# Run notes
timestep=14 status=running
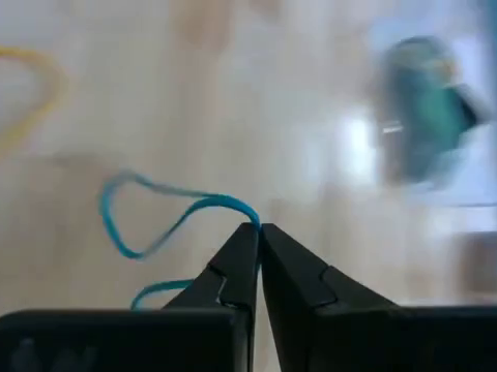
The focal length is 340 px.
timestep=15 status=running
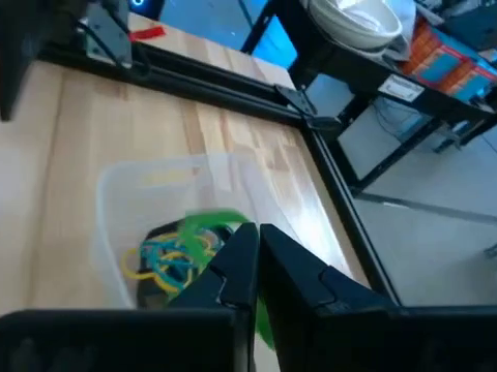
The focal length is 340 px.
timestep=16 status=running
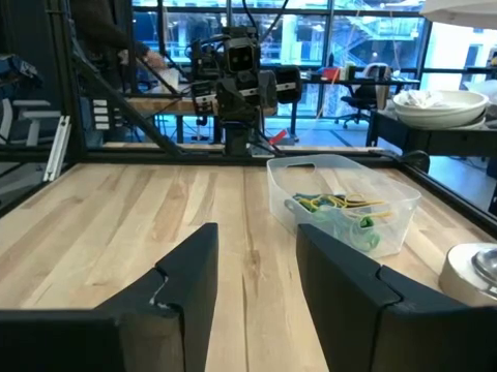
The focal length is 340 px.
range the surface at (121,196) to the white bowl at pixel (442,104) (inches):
47.7
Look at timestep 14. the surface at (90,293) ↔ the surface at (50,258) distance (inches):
0.9
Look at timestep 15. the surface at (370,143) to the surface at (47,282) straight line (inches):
106.4
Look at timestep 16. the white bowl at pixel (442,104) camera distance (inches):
50.0
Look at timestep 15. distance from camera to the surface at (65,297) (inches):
9.2
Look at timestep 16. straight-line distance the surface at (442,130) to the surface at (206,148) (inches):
35.3
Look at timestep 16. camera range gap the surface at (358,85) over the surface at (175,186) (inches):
143.5
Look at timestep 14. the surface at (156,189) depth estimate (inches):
6.6
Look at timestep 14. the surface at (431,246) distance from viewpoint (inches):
12.3
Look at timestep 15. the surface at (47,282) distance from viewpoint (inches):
9.2
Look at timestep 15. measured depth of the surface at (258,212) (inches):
15.2
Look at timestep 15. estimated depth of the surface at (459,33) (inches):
49.3
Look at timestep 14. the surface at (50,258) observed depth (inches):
5.3
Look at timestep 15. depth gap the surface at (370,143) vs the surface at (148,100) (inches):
89.0
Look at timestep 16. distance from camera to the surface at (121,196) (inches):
22.9
